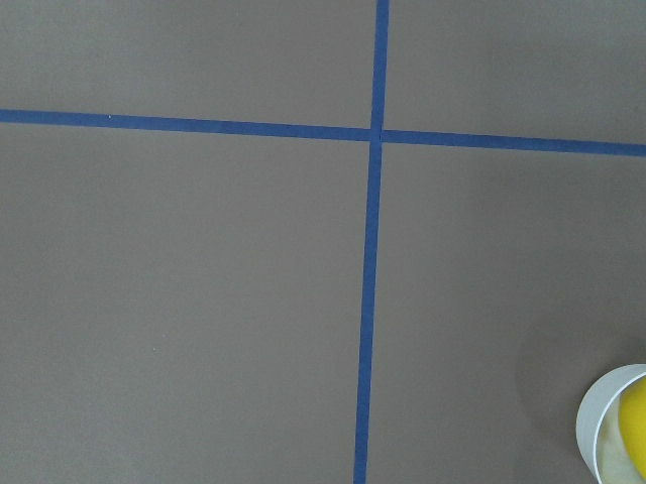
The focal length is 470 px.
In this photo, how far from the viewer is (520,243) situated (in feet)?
1.202

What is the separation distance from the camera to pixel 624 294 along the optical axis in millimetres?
368

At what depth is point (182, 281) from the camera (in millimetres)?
360

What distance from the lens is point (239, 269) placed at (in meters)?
0.361

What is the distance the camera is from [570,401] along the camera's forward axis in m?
0.368

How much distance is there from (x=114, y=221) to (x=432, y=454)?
0.999 feet

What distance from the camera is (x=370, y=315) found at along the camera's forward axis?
1.194ft

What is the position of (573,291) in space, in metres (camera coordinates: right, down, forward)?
(0.196, 0.037, 0.368)

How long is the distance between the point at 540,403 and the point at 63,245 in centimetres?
38.9

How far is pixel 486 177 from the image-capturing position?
0.366 metres

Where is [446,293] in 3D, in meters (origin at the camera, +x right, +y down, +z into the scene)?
(0.096, 0.038, 0.365)

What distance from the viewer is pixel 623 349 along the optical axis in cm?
36.8

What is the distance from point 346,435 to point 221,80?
0.954ft

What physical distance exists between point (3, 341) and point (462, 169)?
377mm

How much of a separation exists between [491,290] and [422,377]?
0.086 meters

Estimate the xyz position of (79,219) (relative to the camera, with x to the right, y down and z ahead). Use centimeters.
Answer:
(-18.7, -1.9, 35.8)

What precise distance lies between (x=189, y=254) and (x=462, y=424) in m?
0.250

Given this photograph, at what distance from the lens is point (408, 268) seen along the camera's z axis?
365mm
